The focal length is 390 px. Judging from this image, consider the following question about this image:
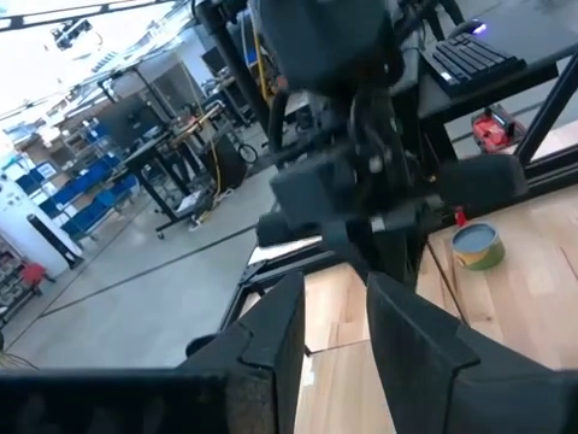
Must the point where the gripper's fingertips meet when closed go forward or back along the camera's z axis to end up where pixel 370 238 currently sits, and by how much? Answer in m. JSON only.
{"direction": "forward", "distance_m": 0.146}

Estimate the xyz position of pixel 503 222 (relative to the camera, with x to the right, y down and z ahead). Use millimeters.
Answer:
(322, 8, 571)

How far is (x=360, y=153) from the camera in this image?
0.218 m

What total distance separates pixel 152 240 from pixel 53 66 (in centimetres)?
259.4

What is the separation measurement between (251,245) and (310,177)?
318.0 centimetres

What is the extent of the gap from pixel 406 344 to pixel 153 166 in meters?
5.277

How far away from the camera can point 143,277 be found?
419.6 centimetres

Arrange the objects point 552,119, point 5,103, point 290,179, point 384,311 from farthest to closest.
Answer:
point 5,103, point 552,119, point 290,179, point 384,311

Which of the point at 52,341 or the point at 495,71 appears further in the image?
the point at 52,341

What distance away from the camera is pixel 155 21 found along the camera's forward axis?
214.69 inches

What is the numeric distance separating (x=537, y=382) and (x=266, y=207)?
3.870 m

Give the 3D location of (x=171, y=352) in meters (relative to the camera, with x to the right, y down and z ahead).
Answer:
(-0.793, 0.918, 2.648)

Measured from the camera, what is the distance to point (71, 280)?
5.655 meters

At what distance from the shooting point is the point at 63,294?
207.91 inches

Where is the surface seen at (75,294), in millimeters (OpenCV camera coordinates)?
(-2739, 998, 5049)

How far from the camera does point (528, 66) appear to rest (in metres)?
0.822

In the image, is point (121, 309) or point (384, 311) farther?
point (121, 309)

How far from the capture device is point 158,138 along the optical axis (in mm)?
4752

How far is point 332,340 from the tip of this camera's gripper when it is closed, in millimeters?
491

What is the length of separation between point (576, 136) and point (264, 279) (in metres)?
0.611

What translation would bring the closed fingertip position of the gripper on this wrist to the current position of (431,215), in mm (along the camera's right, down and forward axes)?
(79, -21, 141)

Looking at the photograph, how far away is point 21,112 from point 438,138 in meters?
5.872

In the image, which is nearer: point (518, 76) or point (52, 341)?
point (518, 76)

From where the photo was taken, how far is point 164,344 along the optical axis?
279.3 cm

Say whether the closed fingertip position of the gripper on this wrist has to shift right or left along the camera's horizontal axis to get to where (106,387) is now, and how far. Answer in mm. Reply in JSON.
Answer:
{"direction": "left", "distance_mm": 30}

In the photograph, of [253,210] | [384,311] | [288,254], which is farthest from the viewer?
[253,210]

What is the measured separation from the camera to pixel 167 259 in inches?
167.40
